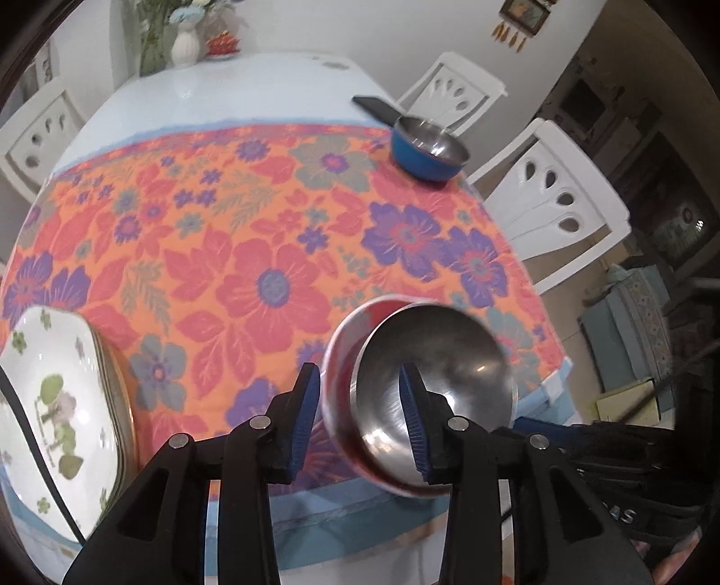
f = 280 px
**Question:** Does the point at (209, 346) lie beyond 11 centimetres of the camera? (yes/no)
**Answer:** yes

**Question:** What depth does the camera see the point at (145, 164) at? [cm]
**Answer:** 26.4

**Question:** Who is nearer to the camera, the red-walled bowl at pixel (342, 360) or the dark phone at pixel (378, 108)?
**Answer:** red-walled bowl

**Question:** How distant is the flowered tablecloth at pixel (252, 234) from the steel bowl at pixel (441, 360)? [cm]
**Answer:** 20.9

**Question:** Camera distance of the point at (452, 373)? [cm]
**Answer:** 18.3

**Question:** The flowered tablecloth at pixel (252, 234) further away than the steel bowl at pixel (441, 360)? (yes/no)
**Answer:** yes

